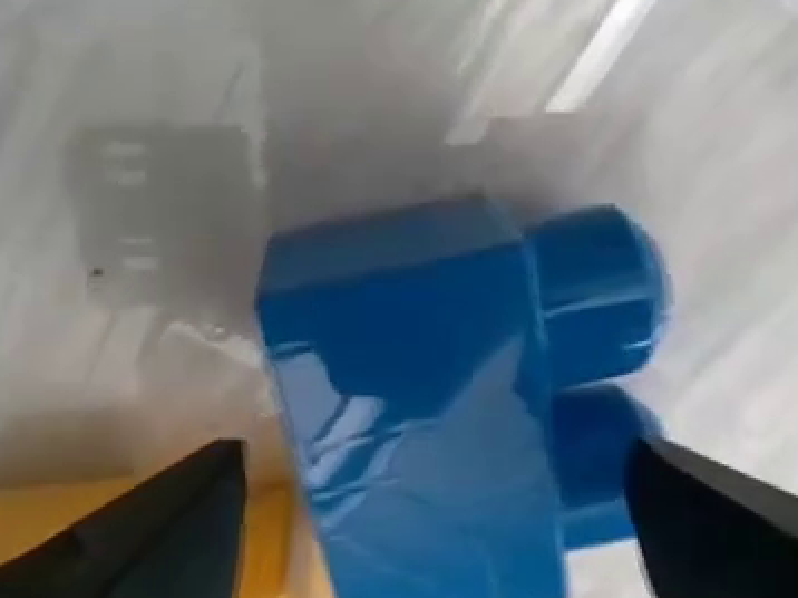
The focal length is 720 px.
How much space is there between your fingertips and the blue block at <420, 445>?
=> 0.4 in
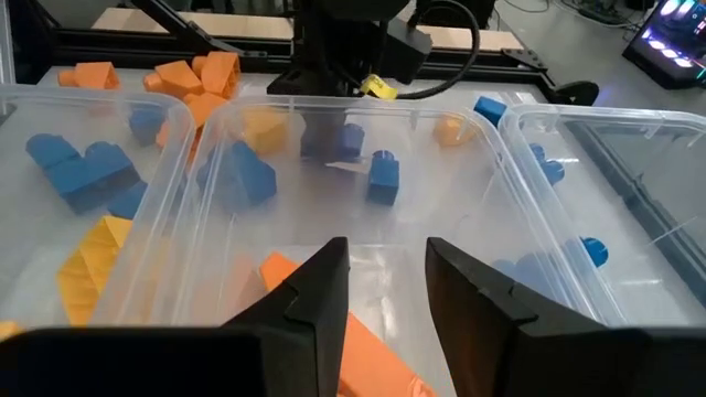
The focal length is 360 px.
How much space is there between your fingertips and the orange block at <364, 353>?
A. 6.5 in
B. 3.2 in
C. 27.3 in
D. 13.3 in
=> A
